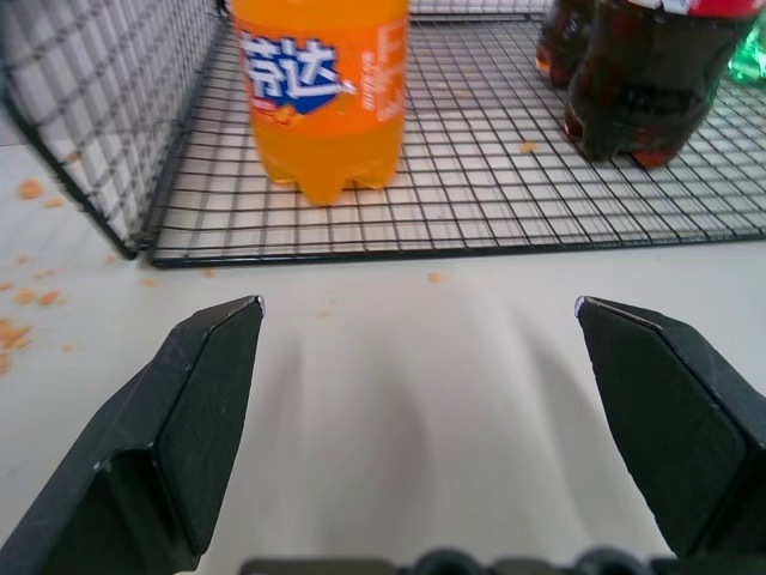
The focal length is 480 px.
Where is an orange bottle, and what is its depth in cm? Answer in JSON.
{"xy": [323, 60], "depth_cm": 15.3}
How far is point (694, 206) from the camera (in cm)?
21.0
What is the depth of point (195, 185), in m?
0.205
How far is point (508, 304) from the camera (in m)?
0.164
